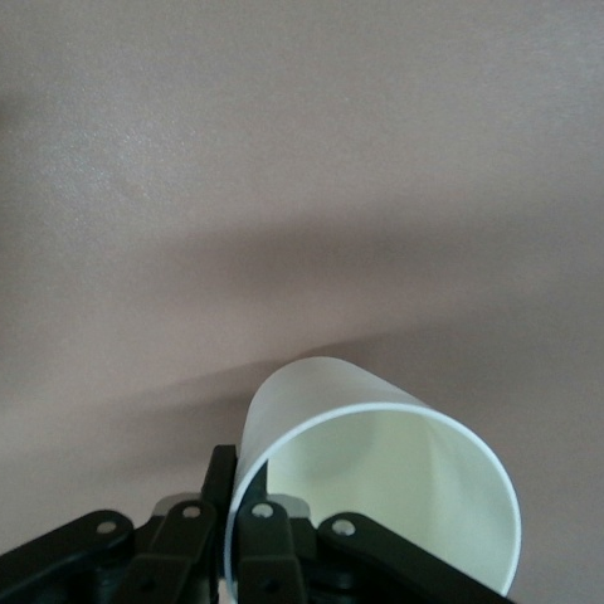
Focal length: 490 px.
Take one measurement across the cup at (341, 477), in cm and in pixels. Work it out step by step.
Physical size ≈ 7.0 cm
Opposite edges: (236, 480), (506, 473)
Size in pixels = √((506 - 236)² + (480 - 473)²) = 270 px
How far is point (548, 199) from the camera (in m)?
0.209
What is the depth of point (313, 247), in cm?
20.6
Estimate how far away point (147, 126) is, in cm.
19.4
